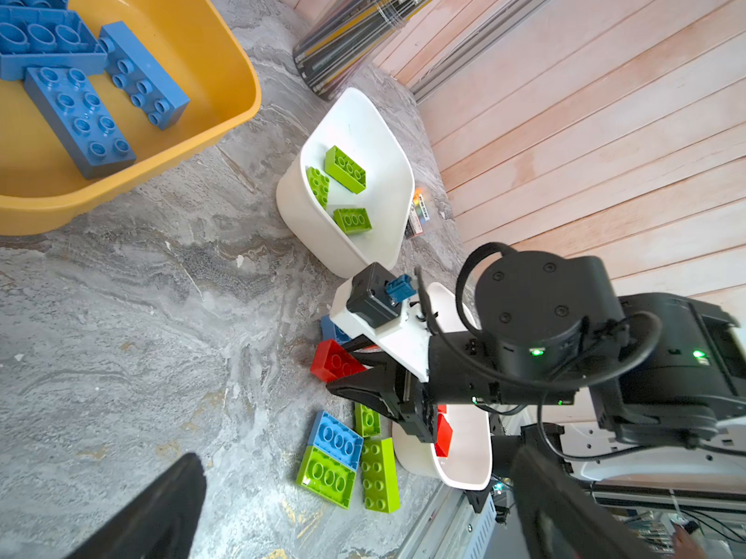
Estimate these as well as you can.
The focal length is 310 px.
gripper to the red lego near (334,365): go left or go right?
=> Left
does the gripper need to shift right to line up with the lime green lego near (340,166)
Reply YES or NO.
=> NO
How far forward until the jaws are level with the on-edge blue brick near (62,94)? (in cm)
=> ~18.2 centimetres
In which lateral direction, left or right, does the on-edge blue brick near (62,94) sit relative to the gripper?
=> Left
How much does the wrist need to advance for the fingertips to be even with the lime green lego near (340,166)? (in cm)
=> ~39.4 centimetres
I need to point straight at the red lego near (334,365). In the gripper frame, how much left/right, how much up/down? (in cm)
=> Left: 1.9 centimetres / down: 11.0 centimetres
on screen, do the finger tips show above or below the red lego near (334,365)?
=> Below
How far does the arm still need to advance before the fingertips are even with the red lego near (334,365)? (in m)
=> ~0.177 metres
